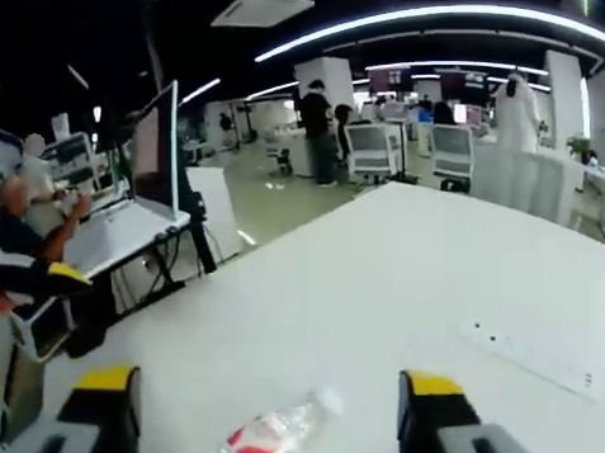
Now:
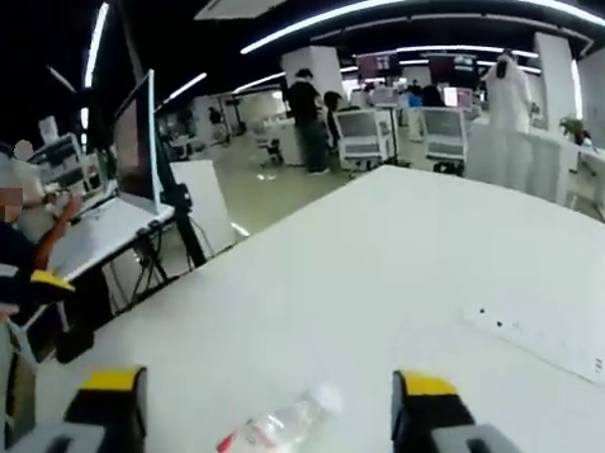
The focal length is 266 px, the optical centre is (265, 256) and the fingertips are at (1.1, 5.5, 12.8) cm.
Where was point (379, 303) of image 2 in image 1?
[382, 316]
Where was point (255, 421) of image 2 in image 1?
[263, 417]
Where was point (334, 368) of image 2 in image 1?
[336, 373]
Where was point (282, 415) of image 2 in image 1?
[287, 414]
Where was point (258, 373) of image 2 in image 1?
[264, 376]
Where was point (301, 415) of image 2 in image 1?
[304, 415]
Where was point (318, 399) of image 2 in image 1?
[323, 400]
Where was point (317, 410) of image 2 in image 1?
[320, 411]
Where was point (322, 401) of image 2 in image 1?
[326, 402]
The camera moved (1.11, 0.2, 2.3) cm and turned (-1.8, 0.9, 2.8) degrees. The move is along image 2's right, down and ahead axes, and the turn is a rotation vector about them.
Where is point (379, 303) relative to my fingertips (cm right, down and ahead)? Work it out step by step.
In image 1: (382, 316)
Lens distortion: small
Without the rotation = (382, 316) rotated by (1.8, -0.9, -2.8) degrees = (379, 301)
Shift in y = 301 - 303 = -2 px, too small to triangulate
Depth by eye ≈ 34.0 cm
Right of the camera ≈ 15.8 cm
Down from the camera ≈ 6.6 cm
Offset = (right, down, depth) - fingertips = (15.8, 6.6, 34.0) - (1.1, 5.5, 12.8) = (14.7, 1.1, 21.2) cm
Would closing now pinch that exact spot? no
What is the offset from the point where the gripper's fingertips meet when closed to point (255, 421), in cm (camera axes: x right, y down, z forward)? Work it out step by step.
In image 1: (263, 417)
Lens distortion: too large to triangulate
Depth by eye ≈ 19.3 cm
Right of the camera ≈ -0.8 cm
Down from the camera ≈ 14.0 cm
Offset = (right, down, depth) - fingertips = (-0.8, 14.0, 19.3) - (1.1, 5.5, 12.8) = (-1.9, 8.5, 6.5) cm
Would closing now pinch that exact spot? no
